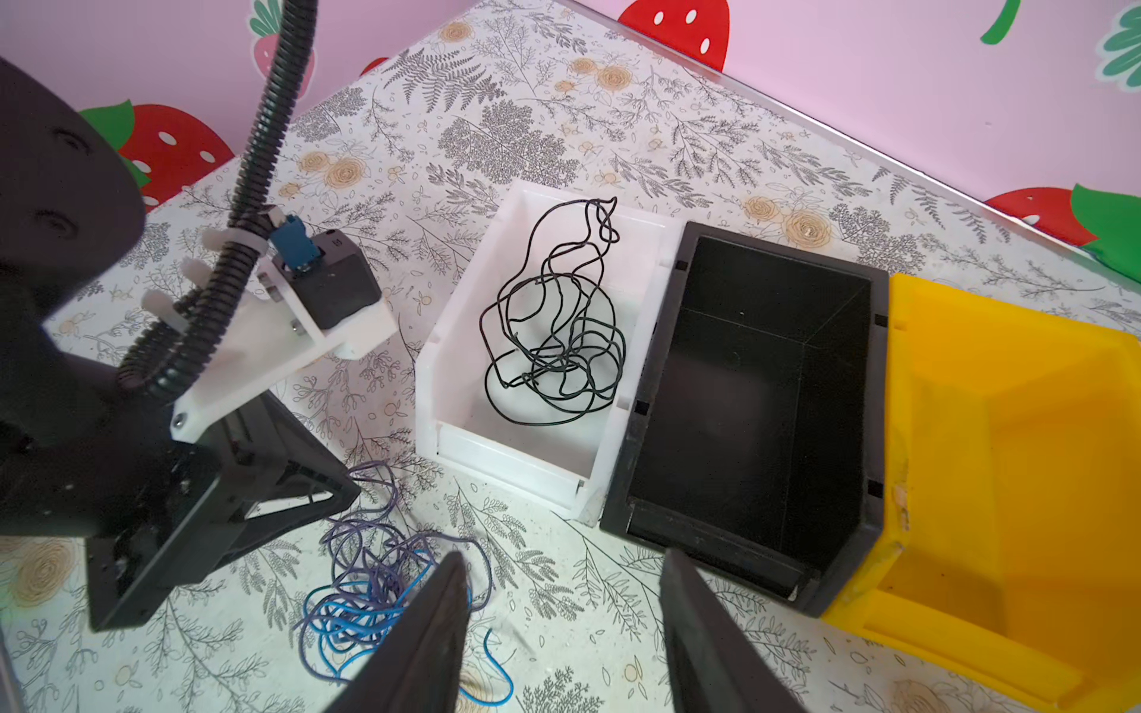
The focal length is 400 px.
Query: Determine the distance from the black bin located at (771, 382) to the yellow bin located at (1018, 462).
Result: 141 millimeters
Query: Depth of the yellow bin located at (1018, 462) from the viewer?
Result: 243 millimeters
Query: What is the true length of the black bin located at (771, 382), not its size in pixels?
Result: 182 millimeters
